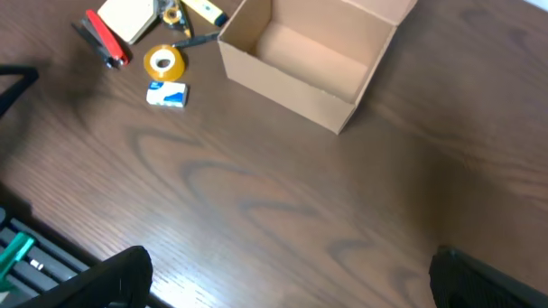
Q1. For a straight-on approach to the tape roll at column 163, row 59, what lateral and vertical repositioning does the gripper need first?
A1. 0.190 meters to the left / 0.028 meters up

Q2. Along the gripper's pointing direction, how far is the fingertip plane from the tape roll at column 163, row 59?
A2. 0.397 meters

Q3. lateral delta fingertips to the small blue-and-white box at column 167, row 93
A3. 0.177 meters to the left

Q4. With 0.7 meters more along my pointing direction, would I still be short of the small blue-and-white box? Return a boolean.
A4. false

